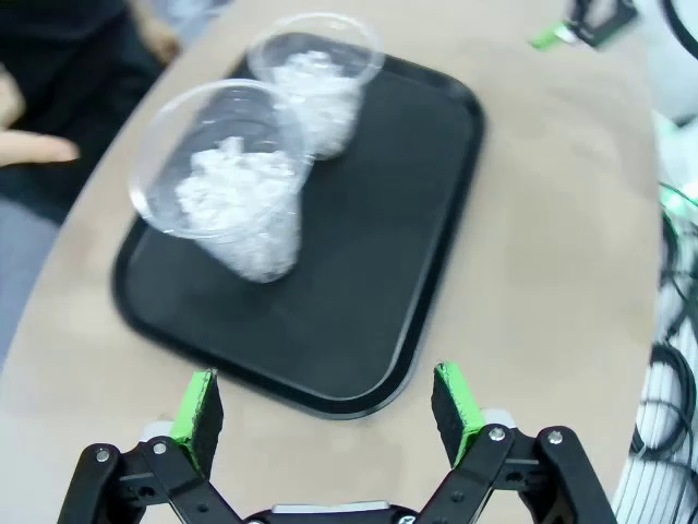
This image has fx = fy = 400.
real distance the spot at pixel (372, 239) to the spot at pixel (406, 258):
3.1 cm.
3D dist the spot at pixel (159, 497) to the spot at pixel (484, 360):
26.3 cm.
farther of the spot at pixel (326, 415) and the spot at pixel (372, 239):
The spot at pixel (372, 239).
